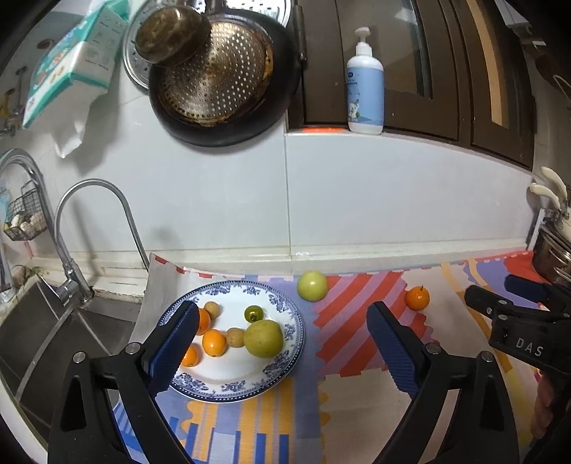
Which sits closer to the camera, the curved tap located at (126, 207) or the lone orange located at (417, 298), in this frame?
curved tap
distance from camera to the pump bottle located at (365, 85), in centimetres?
24.6
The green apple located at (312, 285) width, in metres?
0.049
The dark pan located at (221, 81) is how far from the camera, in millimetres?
211
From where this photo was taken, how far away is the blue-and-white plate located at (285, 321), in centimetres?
29.3
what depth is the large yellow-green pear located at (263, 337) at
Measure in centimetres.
23.2
